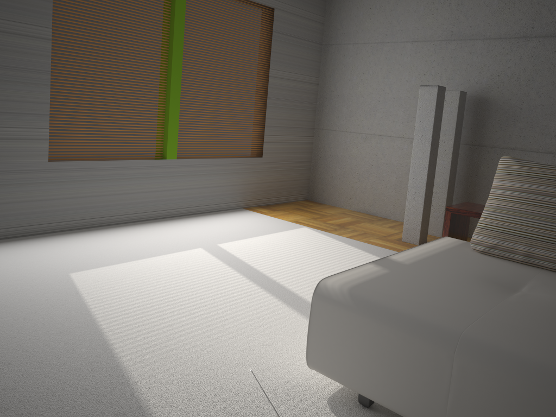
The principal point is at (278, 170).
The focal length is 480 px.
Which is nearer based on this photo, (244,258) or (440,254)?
(440,254)

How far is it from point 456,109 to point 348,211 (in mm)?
2062

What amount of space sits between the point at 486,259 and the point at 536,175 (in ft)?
2.03

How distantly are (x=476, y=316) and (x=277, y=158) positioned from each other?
4.80 meters

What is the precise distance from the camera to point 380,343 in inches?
78.2

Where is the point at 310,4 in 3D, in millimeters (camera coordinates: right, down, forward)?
(458, -2307, 6693)

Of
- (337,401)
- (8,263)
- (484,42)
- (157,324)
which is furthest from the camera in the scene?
(484,42)

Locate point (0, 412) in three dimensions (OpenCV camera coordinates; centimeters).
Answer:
(-110, 97, 191)

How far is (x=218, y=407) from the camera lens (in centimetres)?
206

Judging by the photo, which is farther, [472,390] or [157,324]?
[157,324]

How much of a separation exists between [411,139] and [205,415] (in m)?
4.81

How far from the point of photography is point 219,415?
2.01 m

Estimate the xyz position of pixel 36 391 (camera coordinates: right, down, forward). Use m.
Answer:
(-1.04, 0.95, 2.07)

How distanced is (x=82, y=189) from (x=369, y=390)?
3485 millimetres

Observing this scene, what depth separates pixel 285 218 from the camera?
19.4 feet

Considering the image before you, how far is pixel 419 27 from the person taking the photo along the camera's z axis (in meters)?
6.02

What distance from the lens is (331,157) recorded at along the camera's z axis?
697 cm

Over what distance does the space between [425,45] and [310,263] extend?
3350mm

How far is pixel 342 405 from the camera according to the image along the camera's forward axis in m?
2.15

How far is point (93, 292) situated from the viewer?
3.16m

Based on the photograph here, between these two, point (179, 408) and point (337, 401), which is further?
point (337, 401)

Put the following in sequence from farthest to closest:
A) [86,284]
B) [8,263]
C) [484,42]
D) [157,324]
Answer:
[484,42], [8,263], [86,284], [157,324]

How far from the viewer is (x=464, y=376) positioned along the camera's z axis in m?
1.76
